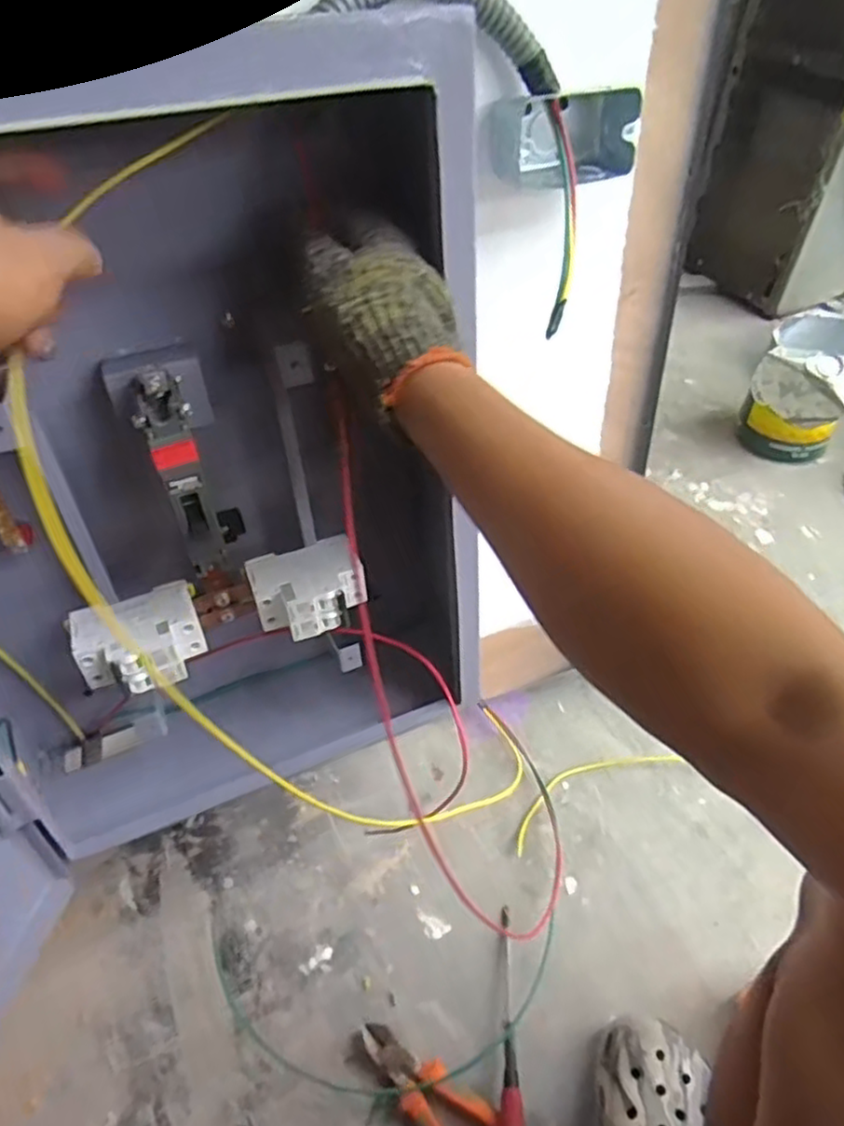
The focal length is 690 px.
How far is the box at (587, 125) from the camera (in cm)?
47.9
